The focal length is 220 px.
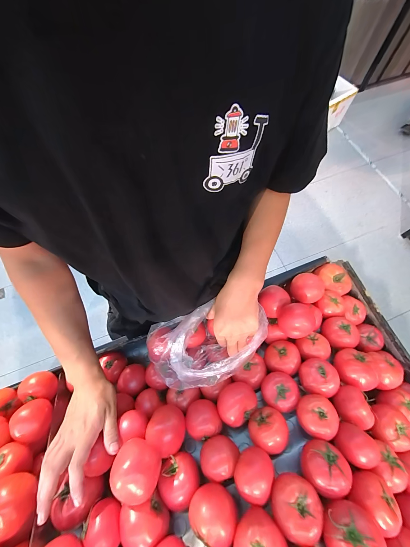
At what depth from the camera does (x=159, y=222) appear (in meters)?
0.244

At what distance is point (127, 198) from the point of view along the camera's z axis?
0.210m

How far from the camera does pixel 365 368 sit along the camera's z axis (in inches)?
15.92

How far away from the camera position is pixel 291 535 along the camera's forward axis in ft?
0.911

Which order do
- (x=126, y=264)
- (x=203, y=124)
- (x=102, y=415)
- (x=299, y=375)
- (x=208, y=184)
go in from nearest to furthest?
(x=203, y=124), (x=208, y=184), (x=126, y=264), (x=102, y=415), (x=299, y=375)

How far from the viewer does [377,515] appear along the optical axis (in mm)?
292

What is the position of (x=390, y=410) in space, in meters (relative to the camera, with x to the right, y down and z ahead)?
(0.338, 0.249, 0.391)

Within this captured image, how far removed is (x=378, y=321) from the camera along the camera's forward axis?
0.519 m

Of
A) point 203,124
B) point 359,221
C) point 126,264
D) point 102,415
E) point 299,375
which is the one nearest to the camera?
point 203,124

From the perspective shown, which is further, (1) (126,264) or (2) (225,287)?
(2) (225,287)

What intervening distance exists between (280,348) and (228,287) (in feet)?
0.627

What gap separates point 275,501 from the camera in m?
0.301

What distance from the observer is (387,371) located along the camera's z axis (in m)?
0.427

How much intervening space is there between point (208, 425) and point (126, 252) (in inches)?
12.90

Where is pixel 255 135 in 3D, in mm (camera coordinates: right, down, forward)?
(51, -139, 219)

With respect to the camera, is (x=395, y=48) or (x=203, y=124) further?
(x=395, y=48)

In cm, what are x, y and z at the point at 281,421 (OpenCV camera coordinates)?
(13.0, 25.1, 36.6)

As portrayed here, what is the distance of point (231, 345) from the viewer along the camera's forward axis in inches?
16.24

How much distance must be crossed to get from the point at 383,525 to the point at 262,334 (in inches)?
11.19

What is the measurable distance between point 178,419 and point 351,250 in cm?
178.8

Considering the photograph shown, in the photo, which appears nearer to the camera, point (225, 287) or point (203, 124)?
point (203, 124)

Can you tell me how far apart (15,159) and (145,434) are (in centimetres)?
42.0

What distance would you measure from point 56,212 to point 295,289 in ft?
1.568
